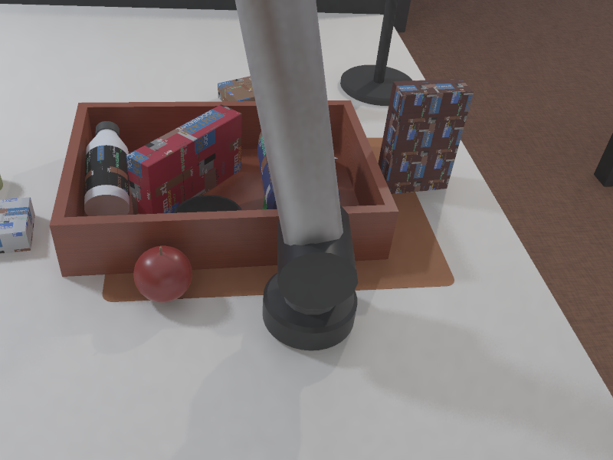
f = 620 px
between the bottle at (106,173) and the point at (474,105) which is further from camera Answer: point at (474,105)
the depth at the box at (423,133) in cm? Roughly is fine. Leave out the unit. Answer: 81
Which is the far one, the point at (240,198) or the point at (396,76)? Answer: point at (396,76)
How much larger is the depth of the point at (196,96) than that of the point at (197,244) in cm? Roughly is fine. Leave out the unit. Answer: 34
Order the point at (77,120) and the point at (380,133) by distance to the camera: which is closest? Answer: point at (77,120)
